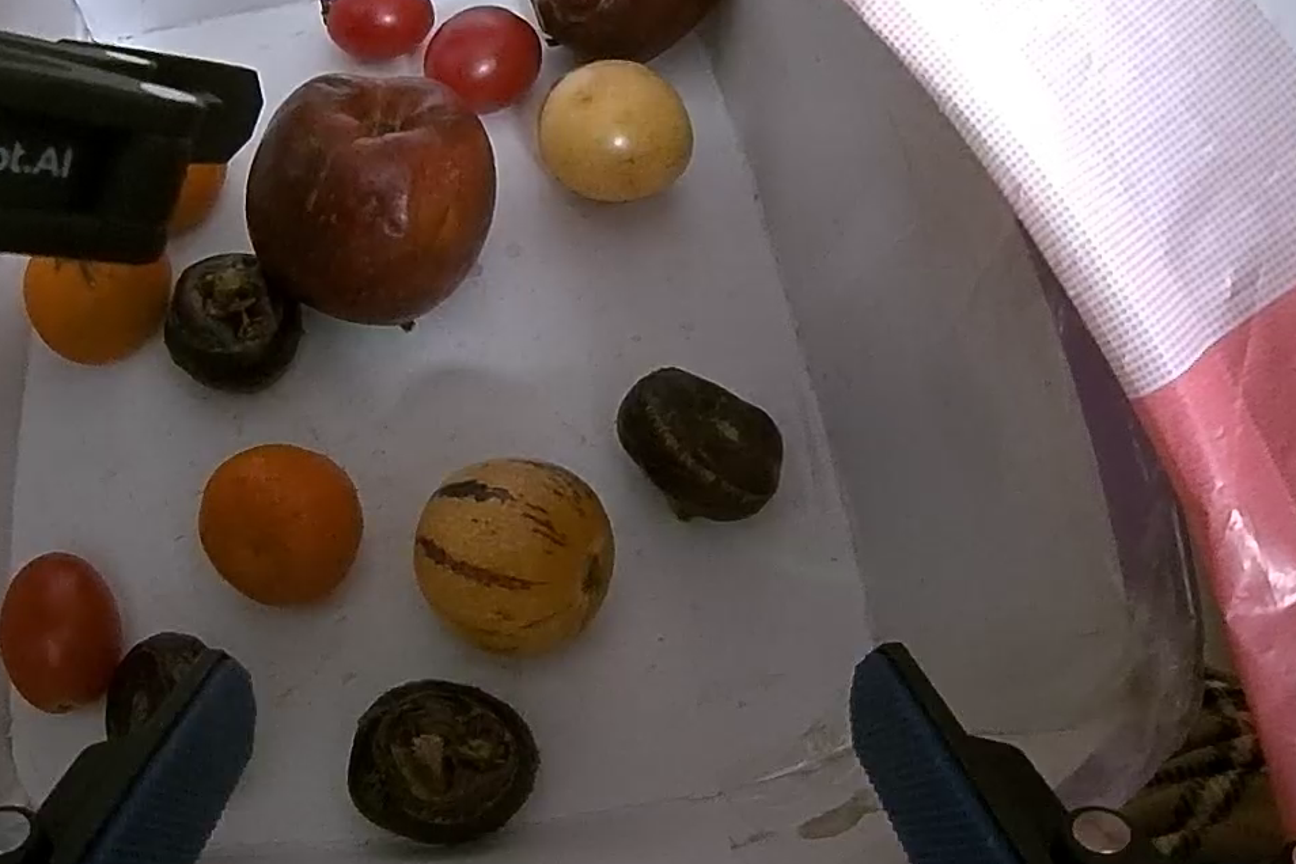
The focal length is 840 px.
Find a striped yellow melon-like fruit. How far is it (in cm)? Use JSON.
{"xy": [514, 557], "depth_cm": 17.1}
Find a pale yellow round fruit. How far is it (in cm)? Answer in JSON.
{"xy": [616, 129], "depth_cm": 21.7}
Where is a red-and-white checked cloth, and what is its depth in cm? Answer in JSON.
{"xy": [1231, 82], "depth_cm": 4.9}
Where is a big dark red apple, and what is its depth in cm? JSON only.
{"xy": [371, 197], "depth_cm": 18.6}
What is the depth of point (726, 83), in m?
0.26
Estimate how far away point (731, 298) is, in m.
0.24
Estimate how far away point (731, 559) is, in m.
0.21
